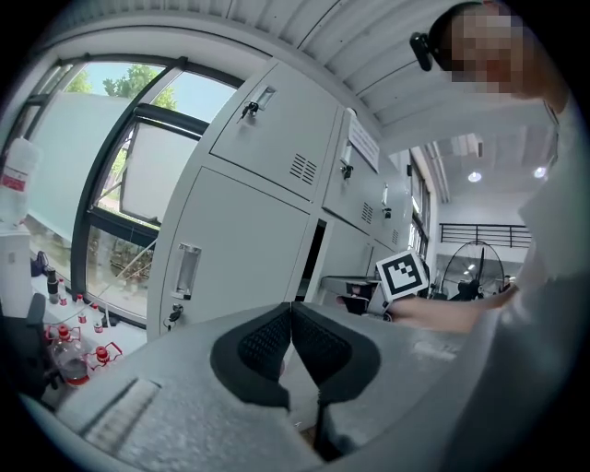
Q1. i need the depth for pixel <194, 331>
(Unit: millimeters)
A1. 57 millimeters

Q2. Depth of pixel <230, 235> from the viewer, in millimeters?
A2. 256 millimeters

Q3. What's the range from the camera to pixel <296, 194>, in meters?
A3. 0.33 meters

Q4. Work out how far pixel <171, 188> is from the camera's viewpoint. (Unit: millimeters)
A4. 733 millimeters

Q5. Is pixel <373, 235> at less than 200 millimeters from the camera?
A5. nope

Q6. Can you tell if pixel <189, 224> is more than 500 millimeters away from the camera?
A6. nope

